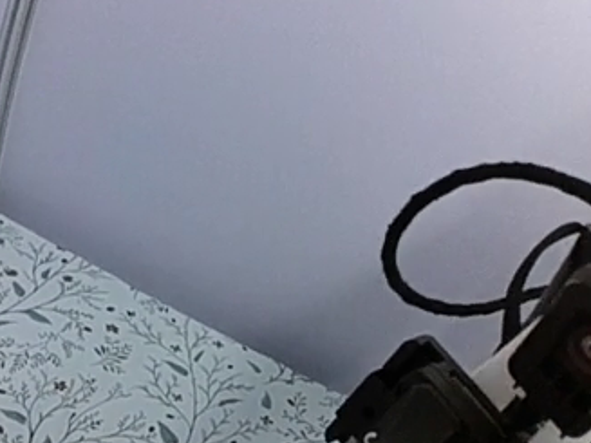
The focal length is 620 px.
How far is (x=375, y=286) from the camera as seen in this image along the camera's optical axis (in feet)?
2.521

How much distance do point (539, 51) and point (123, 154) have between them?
0.543 meters

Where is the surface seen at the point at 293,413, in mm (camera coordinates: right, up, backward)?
(-1, -221, -688)

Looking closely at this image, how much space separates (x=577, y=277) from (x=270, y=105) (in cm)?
61.5

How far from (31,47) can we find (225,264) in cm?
41.7

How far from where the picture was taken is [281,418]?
671mm

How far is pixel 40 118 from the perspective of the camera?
2.718 feet

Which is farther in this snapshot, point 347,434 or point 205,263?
point 205,263

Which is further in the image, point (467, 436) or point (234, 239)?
point (234, 239)

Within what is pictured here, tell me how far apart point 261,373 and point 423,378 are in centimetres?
55.2

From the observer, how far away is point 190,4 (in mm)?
733

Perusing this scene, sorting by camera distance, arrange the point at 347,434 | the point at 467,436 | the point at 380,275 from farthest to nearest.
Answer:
1. the point at 380,275
2. the point at 347,434
3. the point at 467,436

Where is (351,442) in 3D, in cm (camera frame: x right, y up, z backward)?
(2.3, -8.9, -24.0)

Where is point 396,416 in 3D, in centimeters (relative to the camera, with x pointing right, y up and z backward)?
(3.3, -6.2, -18.9)

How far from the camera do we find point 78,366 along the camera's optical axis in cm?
61.3

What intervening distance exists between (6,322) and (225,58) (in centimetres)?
40.6

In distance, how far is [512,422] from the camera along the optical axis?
20.4 cm

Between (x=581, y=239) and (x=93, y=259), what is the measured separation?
0.742m

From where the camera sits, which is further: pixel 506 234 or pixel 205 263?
pixel 205 263

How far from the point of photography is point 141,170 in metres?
0.808

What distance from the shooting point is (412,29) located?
67.8 cm

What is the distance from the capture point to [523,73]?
25.90 inches

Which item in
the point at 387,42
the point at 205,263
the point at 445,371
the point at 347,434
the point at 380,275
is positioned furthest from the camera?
the point at 205,263
